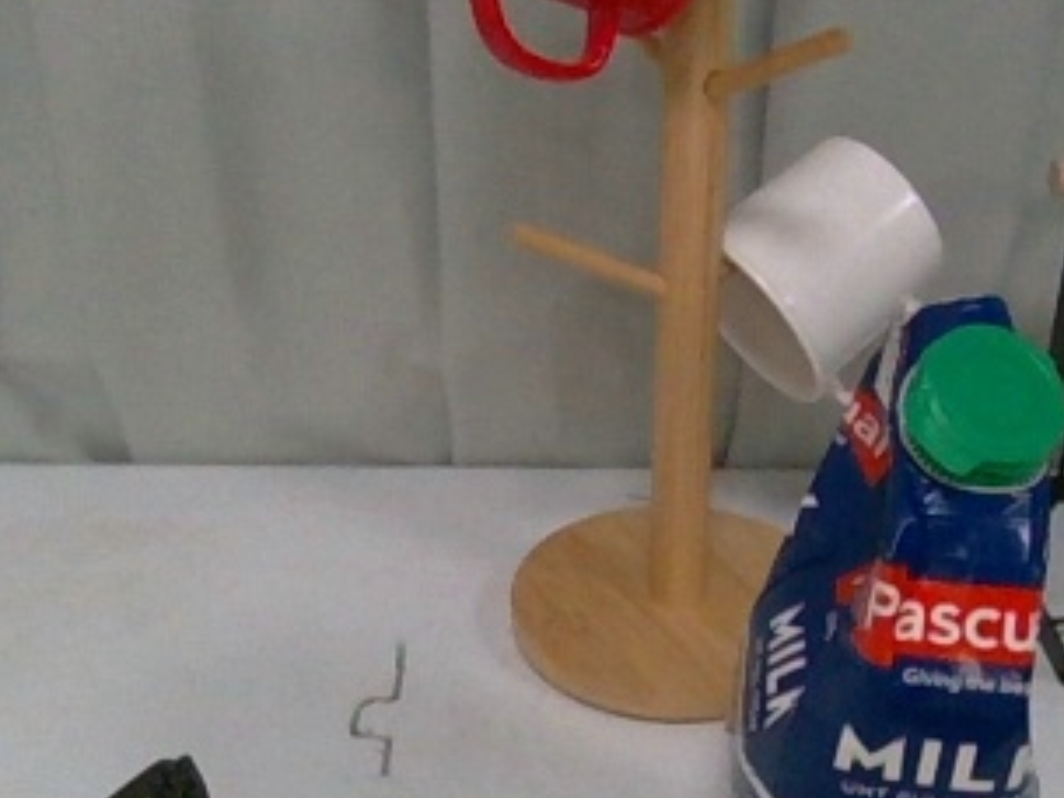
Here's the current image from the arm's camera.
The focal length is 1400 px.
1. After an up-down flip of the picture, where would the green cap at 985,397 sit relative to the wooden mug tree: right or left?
Right.
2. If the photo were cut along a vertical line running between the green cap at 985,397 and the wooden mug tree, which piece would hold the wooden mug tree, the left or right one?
Left.
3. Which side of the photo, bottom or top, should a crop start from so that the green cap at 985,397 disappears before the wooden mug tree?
Top.
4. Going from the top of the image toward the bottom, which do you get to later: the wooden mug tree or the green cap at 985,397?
The wooden mug tree.
